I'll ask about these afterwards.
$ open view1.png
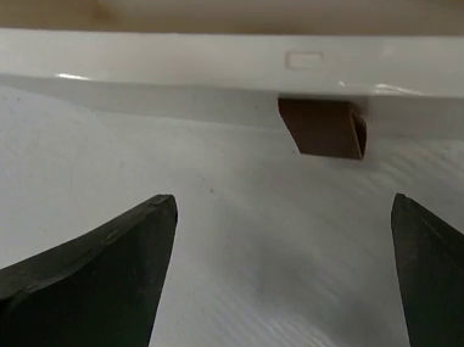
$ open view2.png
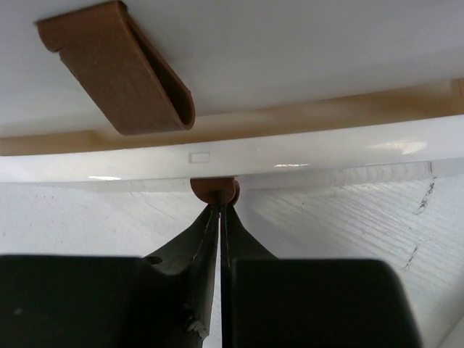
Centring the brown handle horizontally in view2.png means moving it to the right.
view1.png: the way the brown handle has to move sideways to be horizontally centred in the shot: left.
